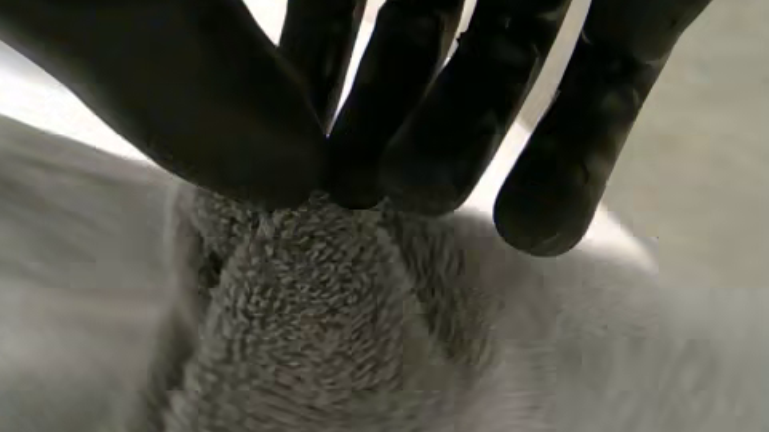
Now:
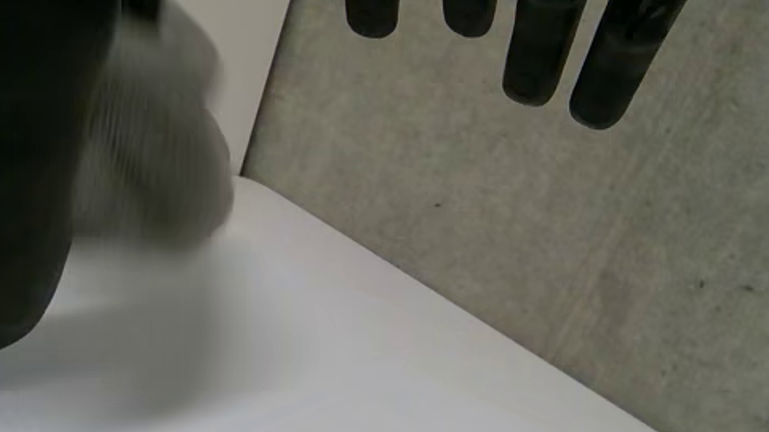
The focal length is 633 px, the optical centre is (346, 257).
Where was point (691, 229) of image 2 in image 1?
out of view
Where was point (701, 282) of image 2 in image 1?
out of view
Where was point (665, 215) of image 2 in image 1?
out of view
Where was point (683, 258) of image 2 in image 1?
out of view
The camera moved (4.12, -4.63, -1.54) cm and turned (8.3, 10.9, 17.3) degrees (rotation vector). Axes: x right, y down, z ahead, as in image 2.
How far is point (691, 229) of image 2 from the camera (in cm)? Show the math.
Same point in image 1: out of view, so can't triangulate
Depth ≈ 61.3 cm
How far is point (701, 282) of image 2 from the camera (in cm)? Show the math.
Same point in image 1: out of view, so can't triangulate
Depth ≈ 60.9 cm
